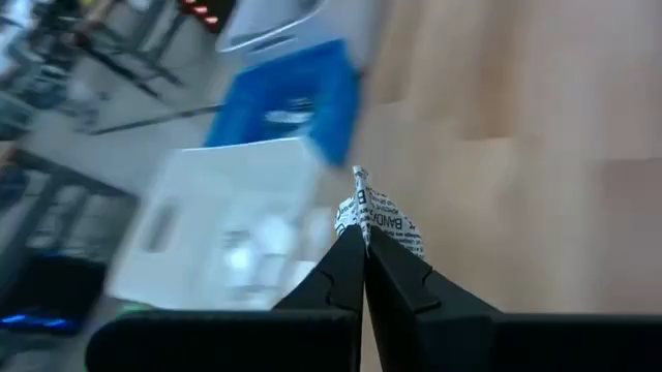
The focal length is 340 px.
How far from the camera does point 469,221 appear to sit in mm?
215

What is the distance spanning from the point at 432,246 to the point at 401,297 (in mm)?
166

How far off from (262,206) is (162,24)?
3.586 meters

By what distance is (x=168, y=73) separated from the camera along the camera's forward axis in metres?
3.266

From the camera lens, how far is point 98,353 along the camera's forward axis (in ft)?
0.117

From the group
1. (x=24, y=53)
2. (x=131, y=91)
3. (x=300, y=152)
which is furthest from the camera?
(x=131, y=91)

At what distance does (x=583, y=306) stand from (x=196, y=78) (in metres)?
3.379

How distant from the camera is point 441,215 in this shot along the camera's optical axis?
0.747 feet

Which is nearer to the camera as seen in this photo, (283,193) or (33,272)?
(283,193)

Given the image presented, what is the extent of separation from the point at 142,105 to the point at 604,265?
3.845 meters

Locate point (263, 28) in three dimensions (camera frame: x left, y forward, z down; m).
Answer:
(0.084, 0.400, -0.193)

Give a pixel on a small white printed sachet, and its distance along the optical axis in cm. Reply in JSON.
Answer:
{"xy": [378, 219], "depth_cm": 11.1}

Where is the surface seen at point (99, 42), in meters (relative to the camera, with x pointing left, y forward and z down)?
(2.098, 2.977, -1.313)

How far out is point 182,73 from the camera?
331.6cm

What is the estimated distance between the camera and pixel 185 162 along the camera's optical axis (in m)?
0.322

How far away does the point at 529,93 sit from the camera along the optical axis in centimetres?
22.7

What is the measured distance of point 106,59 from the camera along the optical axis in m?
3.058

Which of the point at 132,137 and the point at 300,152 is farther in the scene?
the point at 132,137
